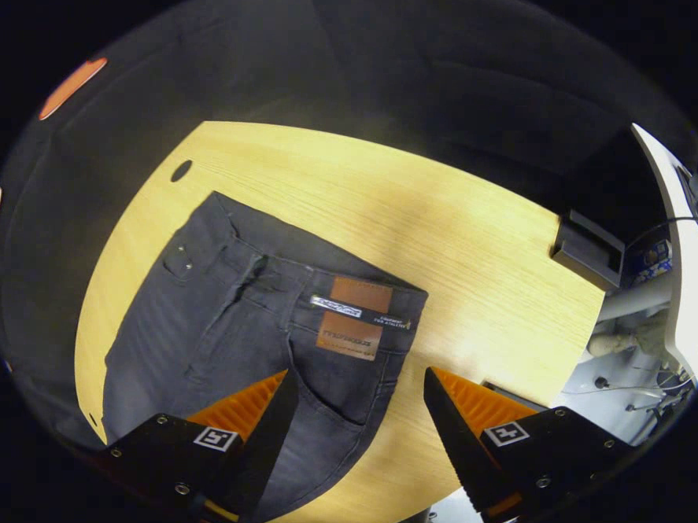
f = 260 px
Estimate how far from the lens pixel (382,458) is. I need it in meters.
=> Roughly 0.15 m from the viewpoint.
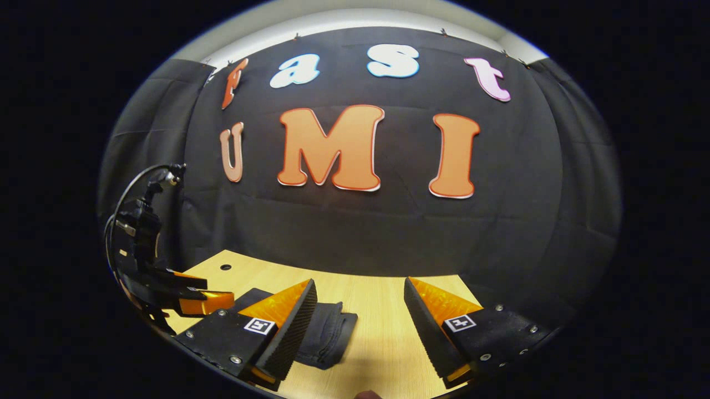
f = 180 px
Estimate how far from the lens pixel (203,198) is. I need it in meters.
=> Roughly 0.65 m from the viewpoint.
